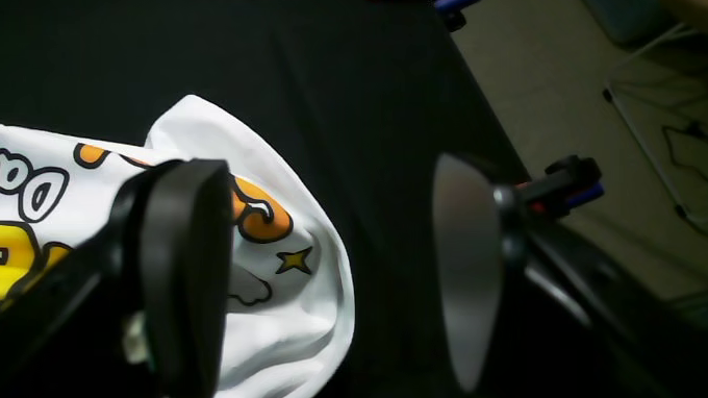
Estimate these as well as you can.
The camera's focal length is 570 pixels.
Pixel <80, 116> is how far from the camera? 0.39 meters
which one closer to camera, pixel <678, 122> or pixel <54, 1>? Pixel <54, 1>
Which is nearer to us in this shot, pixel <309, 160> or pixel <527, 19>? Pixel <309, 160>
